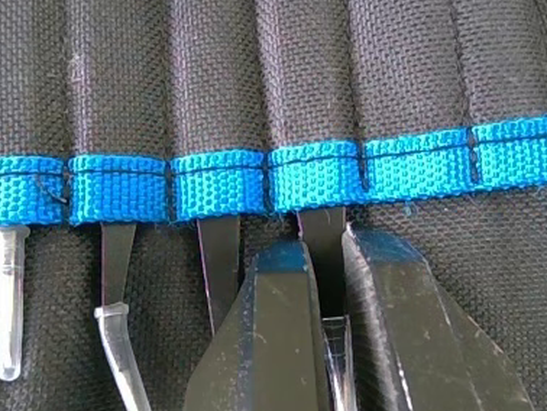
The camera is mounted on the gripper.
The range from the camera to pixel (x=180, y=73) is 11 cm.
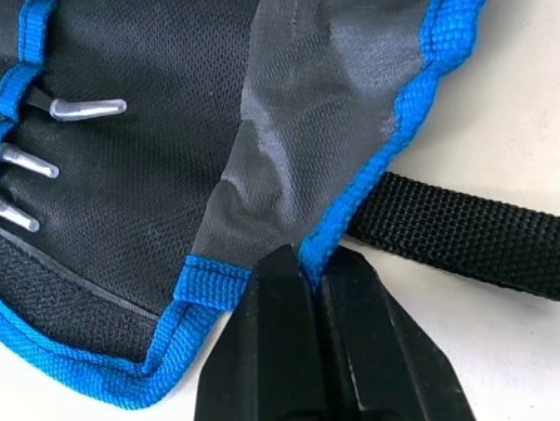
The range from the camera to the black strap seen at (x=482, y=238) is 9 cm.
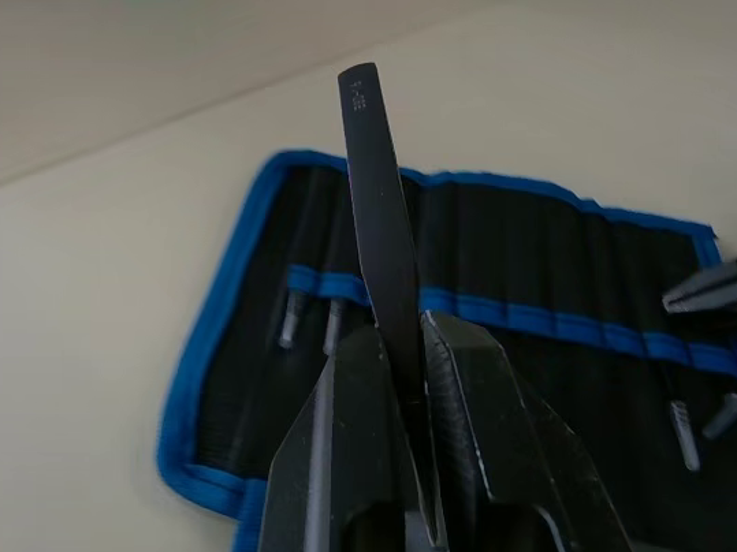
The range from the camera to pixel (x=290, y=380) is 18 cm.
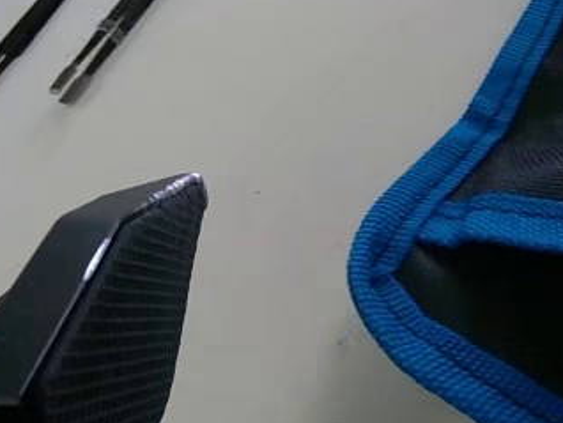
The range from the camera to pixel (x=482, y=204) is 14 cm.
